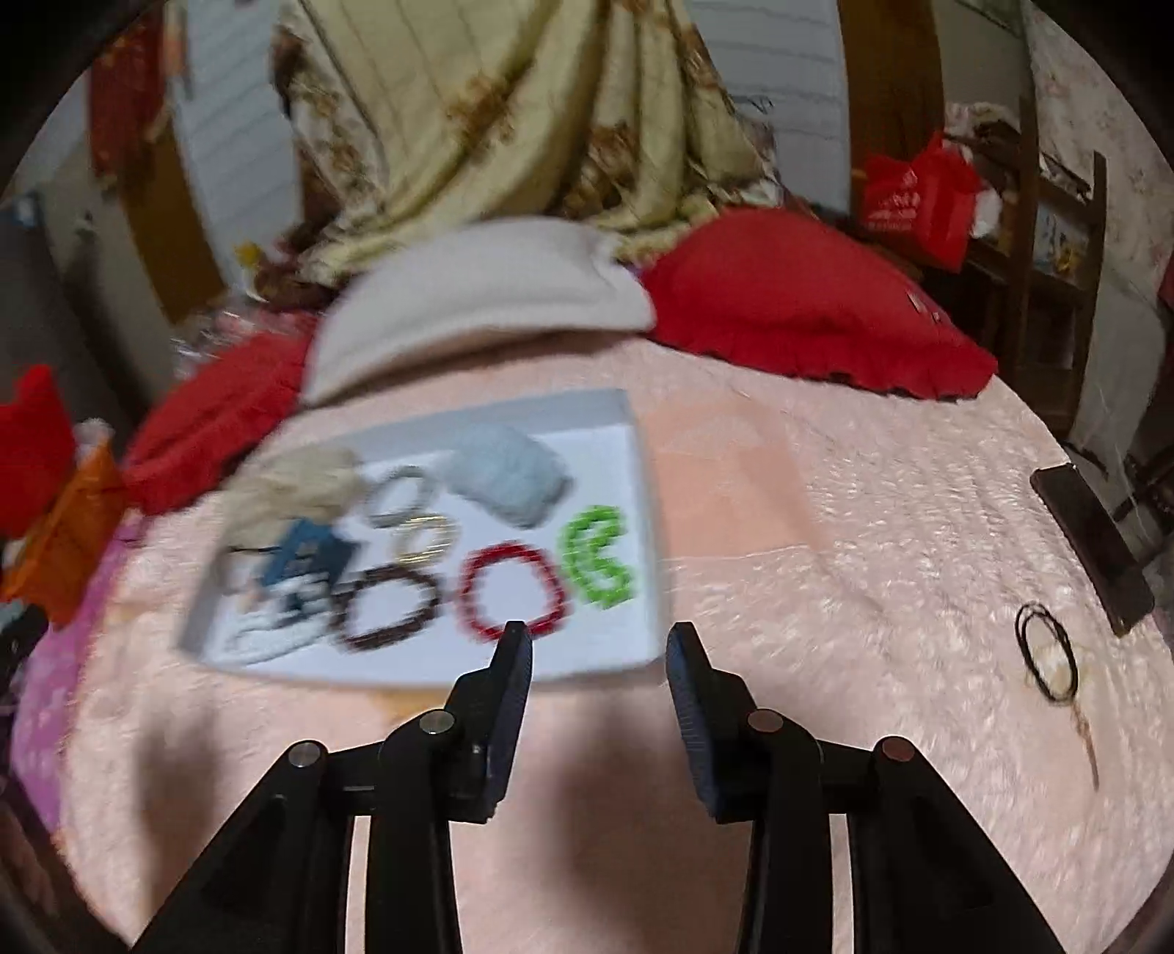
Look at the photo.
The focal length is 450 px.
> If the camera's axes are x forward, y right, z down, what are the coordinates of the light blue fluffy clip relative to the camera, in millimeters?
267, -56, -31
